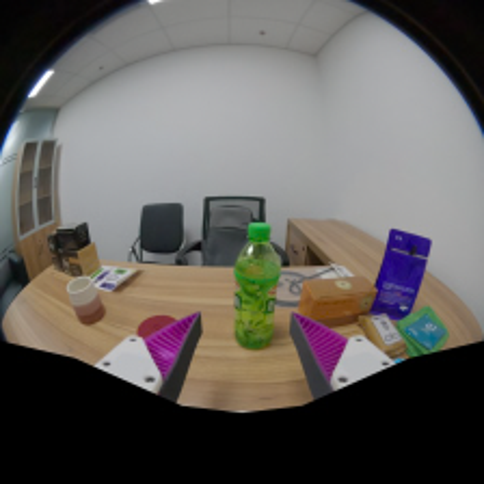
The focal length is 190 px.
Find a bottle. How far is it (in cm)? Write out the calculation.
Pixel: (258, 286)
Edges: (238, 286), (275, 286)
Span in the image = 275 - 238 = 37 px
Real span ≈ 5.0 cm
Depth = focal length × real span / span in the image = 190 × 5.0 / 37 = 25.7 cm
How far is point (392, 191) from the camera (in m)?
0.806
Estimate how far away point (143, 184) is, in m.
1.514
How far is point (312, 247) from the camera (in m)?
0.918
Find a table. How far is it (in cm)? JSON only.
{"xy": [214, 366], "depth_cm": 26.6}
